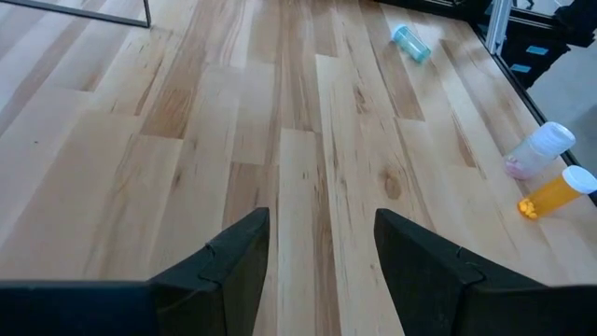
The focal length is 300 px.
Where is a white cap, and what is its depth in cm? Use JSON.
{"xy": [552, 139], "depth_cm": 29.7}
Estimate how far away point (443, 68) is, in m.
0.454
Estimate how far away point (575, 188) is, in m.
0.263
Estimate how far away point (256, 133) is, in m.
0.297
